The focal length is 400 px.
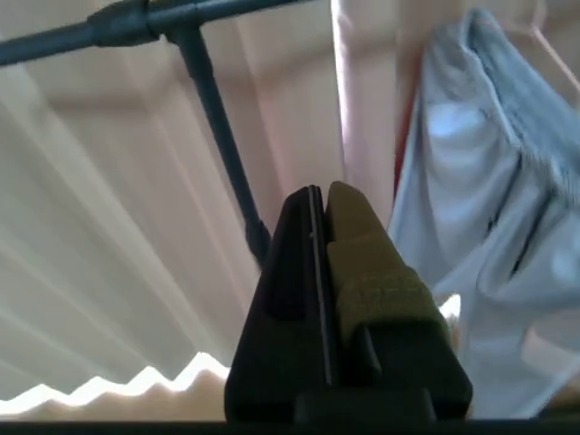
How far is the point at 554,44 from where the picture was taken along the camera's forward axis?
1.644 feet

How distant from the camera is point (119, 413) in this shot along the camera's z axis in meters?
1.24

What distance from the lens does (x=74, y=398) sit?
1272 mm

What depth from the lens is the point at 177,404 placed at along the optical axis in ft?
4.02

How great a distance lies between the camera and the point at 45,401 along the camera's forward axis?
128.1 centimetres

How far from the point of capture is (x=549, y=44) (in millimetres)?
500

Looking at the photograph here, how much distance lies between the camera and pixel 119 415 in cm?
123.4

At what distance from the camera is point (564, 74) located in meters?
0.54
